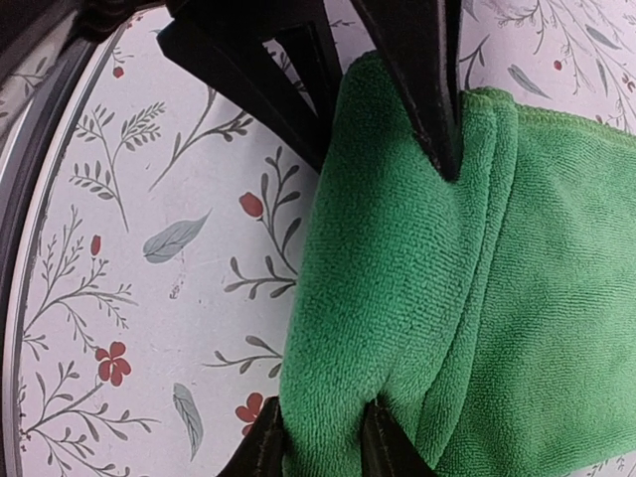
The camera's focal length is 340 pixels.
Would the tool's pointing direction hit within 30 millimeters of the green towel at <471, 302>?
No
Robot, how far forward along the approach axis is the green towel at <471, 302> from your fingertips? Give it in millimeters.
17
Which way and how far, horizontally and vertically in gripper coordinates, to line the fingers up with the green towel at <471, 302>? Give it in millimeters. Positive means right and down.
(47, -26)
